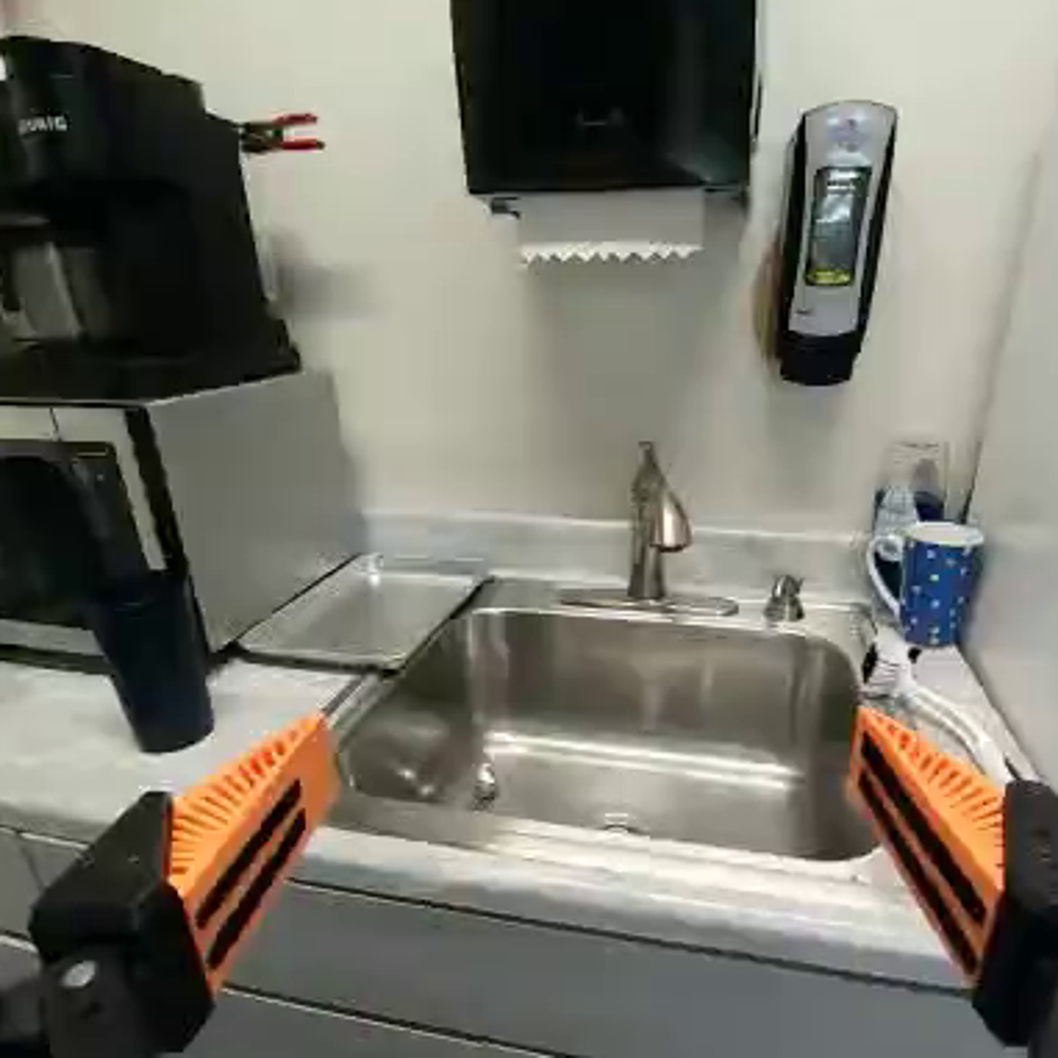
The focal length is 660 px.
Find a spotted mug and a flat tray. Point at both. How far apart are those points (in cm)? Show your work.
Spotted mug: at (939, 587), depth ≈ 80.2 cm
Flat tray: at (356, 617), depth ≈ 93.6 cm
Offset across the image ≈ 75.2 cm
Depth offset = 93.6 - 80.2 = 13.4 cm
Total distance = sqrt(offset across the image^2 + depth offset^2) = sqrt(75.2^2 + 13.4^2) = 76.4 cm
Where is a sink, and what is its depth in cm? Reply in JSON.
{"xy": [606, 717], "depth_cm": 97.7}
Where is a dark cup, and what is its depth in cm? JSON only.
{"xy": [156, 665], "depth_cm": 63.1}
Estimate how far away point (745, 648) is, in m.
0.906
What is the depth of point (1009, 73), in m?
0.713
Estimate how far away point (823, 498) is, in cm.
97.0
